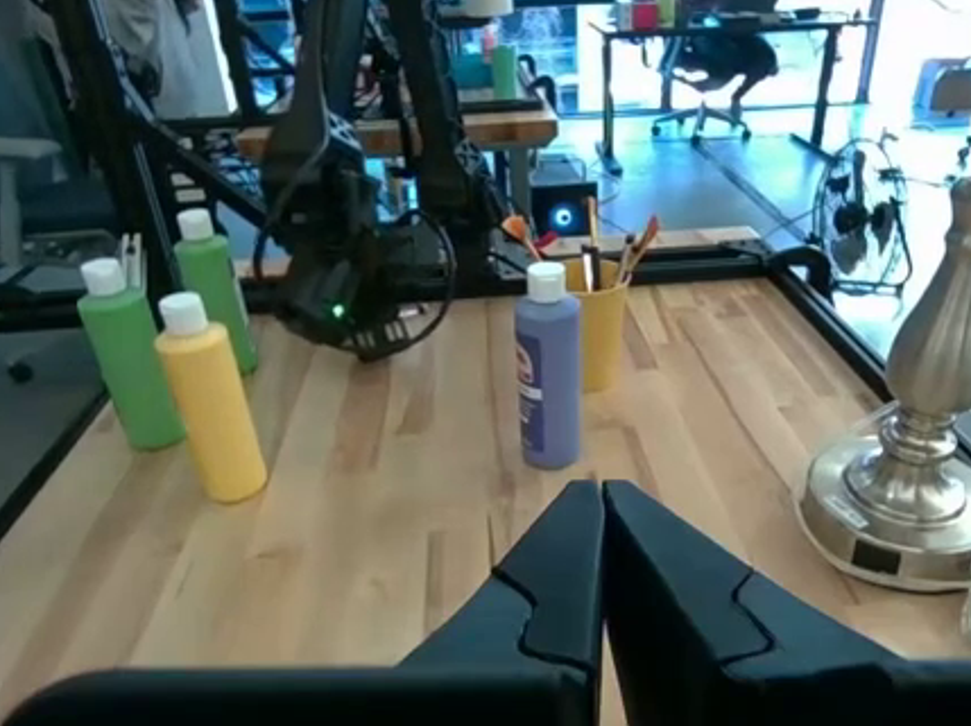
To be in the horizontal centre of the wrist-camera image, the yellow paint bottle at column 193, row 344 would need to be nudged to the right.
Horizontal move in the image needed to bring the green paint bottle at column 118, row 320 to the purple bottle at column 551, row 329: right.
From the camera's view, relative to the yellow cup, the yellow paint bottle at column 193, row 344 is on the left.
